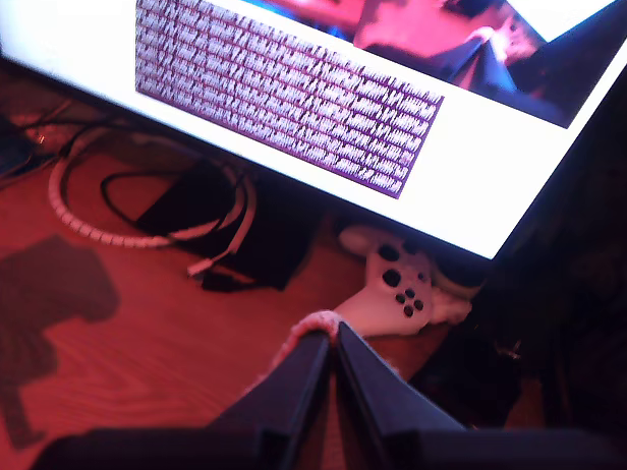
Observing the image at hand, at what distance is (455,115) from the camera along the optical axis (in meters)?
0.36

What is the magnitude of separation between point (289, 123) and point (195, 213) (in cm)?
18.2

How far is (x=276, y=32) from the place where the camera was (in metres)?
0.37

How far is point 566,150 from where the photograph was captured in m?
0.35

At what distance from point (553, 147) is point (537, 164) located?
0.056ft

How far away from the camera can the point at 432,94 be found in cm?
36.0

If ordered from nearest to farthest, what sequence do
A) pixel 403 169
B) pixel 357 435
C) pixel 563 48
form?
pixel 357 435 < pixel 563 48 < pixel 403 169

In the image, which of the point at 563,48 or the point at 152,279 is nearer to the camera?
the point at 563,48

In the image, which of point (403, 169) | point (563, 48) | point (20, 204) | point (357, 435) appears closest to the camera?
point (357, 435)

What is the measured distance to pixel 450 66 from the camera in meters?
0.34

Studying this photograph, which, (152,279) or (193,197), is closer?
(152,279)

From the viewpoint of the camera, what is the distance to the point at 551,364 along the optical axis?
0.47 m

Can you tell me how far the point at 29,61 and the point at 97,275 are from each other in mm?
225

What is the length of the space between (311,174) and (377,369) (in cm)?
35.1

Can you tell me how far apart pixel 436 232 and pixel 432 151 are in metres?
0.08

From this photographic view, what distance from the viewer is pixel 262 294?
0.49m

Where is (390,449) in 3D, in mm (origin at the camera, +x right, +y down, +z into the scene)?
(11, 31, 67)

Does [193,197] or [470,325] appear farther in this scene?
[193,197]

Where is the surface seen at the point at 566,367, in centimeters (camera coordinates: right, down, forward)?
(25.4, 13.3, 45.7)

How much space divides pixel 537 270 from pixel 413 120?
7.59 inches

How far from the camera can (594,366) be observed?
43.2cm

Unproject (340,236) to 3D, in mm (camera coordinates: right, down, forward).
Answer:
(33, 2, 557)

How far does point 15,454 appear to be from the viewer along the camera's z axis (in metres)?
0.34
